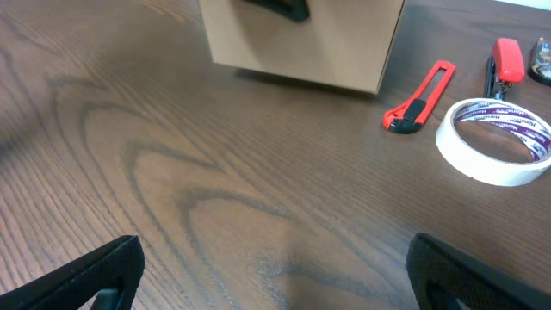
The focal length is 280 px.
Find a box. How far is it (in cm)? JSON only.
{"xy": [301, 43], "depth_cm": 26.7}
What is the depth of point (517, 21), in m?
0.417
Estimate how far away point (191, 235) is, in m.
0.231
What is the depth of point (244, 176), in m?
0.265
